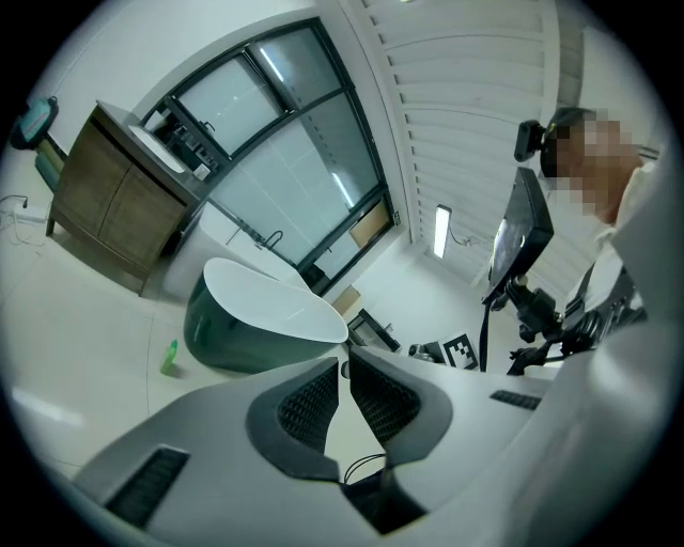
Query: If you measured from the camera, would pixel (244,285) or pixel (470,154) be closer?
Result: pixel (244,285)
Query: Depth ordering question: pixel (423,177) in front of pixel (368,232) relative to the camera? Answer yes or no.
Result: yes
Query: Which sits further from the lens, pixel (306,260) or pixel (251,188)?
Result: pixel (306,260)
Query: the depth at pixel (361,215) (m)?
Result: 2.59 m
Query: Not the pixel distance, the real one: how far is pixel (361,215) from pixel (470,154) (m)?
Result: 1.76 m
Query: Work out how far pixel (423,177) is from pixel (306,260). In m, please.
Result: 2.20 m
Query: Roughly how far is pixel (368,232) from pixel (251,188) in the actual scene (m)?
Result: 2.05 m
